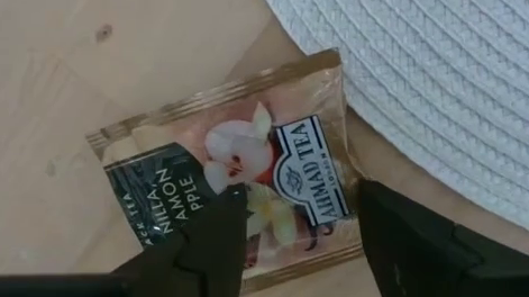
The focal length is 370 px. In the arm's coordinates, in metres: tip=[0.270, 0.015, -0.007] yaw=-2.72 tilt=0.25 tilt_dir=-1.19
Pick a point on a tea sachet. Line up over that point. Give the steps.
Tea sachet: at (239, 180)
Where the gripper would land: (299, 190)
Gap right in the picture ~ -0.017 m
Gap up in the picture ~ 0.004 m
Picture right, in the arm's axes = (cos(yaw), sin(yaw)) = (cos(-2.72), sin(-2.72)) = (-0.912, -0.409)
Picture up, in the arm's axes = (-sin(yaw), cos(yaw)) = (0.409, -0.912)
Move = gap right * picture right + gap up * picture up = -0.017 * (-0.912, -0.409) + 0.004 * (0.409, -0.912) = (0.017, 0.003) m
Target = tip + move = (0.270, 0.015) + (0.017, 0.003) = (0.287, 0.018) m
Length of the move = sqrt(0.017**2 + 0.003**2) = 0.017 m
Lined up already (within 0.02 m)? 0.017 < 0.02, so yes
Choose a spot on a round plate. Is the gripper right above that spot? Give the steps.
Round plate: at (465, 55)
Where the gripper would land: (299, 190)
Gap right in the picture ~ 0.048 m
Gap up in the picture ~ 0.040 m
Picture right, in the arm's axes = (cos(yaw), sin(yaw)) = (cos(-2.72), sin(-2.72)) = (-0.912, -0.409)
Picture up, in the arm's axes = (-sin(yaw), cos(yaw)) = (0.409, -0.912)
Move = gap right * picture right + gap up * picture up = 0.048 * (-0.912, -0.409) + 0.040 * (0.409, -0.912) = (-0.027, -0.056) m
Target = tip + move = (0.270, 0.015) + (-0.027, -0.056) = (0.243, -0.041) m
Length of the move = sqrt((-0.027)**2 + (-0.056)**2) = 0.062 m
Lined up (within 0.02 m)? 0.062 >= 0.02, so no
